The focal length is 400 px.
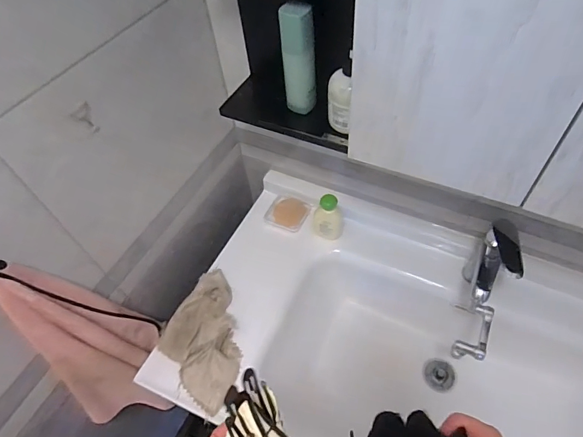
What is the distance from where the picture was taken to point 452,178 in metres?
0.523

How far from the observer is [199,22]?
0.692m

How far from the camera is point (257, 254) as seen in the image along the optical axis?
86.2 centimetres

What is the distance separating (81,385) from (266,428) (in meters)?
0.539

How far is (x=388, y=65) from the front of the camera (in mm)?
449

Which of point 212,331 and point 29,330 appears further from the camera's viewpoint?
point 212,331

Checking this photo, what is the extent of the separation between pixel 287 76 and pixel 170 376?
1.788 feet

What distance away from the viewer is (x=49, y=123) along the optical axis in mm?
511

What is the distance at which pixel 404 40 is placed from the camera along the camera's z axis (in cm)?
41.7

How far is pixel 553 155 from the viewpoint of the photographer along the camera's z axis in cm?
43.6

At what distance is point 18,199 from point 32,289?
11.6cm

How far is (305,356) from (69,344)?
0.409m

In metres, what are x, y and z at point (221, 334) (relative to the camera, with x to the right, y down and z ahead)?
(-0.123, 0.208, 0.732)

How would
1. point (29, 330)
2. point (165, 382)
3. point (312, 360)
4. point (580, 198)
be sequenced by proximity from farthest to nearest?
point (312, 360)
point (165, 382)
point (29, 330)
point (580, 198)

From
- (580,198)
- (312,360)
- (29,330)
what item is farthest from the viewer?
(312,360)

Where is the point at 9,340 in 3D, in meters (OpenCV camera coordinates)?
(-0.370, 0.160, 0.565)

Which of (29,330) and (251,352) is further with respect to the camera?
(251,352)

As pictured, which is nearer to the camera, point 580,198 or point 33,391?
point 580,198

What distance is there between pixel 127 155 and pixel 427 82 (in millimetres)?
460

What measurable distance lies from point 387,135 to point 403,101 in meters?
0.058

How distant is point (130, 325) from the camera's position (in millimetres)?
725

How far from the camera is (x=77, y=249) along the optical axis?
616mm

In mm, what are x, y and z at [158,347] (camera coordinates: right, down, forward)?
(-237, 233, 747)
